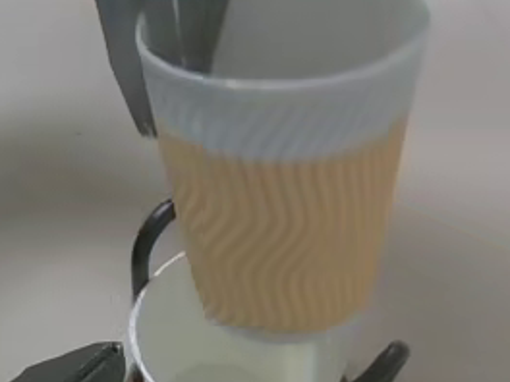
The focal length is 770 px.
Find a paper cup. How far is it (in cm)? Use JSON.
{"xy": [279, 141], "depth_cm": 16.5}
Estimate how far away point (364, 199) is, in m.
0.187
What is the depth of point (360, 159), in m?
0.176
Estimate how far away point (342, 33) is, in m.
0.185
